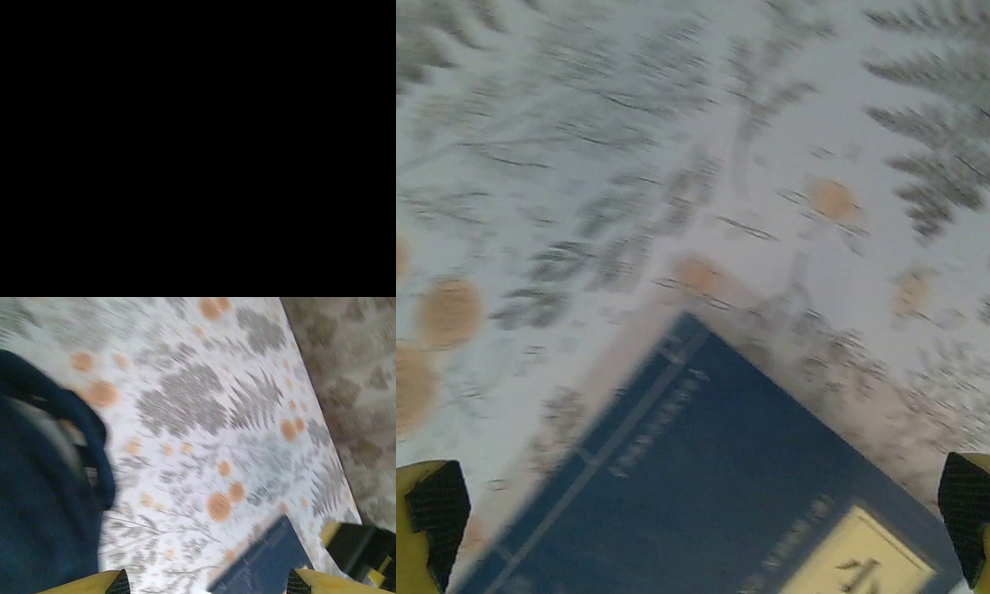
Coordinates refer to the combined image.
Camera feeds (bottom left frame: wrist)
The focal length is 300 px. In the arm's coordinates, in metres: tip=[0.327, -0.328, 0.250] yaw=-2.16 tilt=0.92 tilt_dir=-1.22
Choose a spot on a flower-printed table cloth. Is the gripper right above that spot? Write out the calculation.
Flower-printed table cloth: pixel (208, 391)
Spot straight below the gripper: (56, 563)
Offset right in the image: about 0.178 m
Offset up in the image: about 0.232 m
Image right, in the arm's axes = (cos(yaw), sin(yaw)) = (cos(-2.16), sin(-2.16)) = (-0.556, -0.831)
Image up, in the arm's axes = (-sin(yaw), cos(yaw)) = (0.831, -0.556)
Move = offset right * image right + offset up * image up = 0.178 * (-0.556, -0.831) + 0.232 * (0.831, -0.556) = (0.094, -0.277) m
New position = tip + move = (0.327, -0.328) + (0.094, -0.277) = (0.421, -0.605) m
Length of the move = sqrt(0.094^2 + (-0.277)^2) = 0.293 m
Lined up (within 0.02 m)? 0.293 >= 0.02, so no
